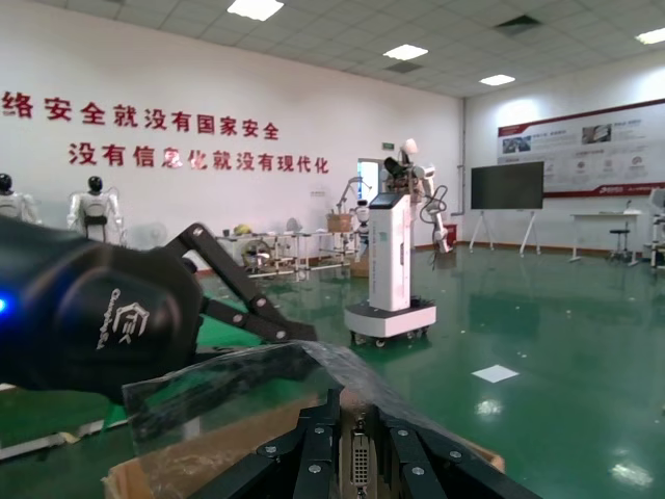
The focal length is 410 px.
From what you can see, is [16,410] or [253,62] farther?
[253,62]

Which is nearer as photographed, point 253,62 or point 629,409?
point 629,409

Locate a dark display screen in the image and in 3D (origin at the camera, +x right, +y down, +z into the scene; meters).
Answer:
(507,184), at (3.118, -1.221, 7.320)

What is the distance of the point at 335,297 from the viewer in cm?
464.5

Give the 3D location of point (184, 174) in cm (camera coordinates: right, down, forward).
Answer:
(-213.6, -111.0, 577.3)

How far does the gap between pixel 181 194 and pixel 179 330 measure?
6.00 metres

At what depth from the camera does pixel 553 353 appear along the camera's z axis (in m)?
2.92

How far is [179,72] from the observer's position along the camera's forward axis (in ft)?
18.49

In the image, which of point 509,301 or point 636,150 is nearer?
point 509,301

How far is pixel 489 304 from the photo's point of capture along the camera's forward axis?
164.31 inches

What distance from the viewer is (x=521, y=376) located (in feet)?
8.46

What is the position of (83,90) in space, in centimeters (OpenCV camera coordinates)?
(-317.4, -203.9, 509.2)

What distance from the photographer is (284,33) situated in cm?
563.7

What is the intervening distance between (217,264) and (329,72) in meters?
7.29

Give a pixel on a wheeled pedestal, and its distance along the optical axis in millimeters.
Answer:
[393, 273], 3101 millimeters

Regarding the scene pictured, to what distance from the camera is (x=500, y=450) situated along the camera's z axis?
1857 mm

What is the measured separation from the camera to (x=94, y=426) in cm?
212.6

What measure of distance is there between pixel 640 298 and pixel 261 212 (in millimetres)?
4996

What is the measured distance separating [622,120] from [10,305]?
821.4 cm
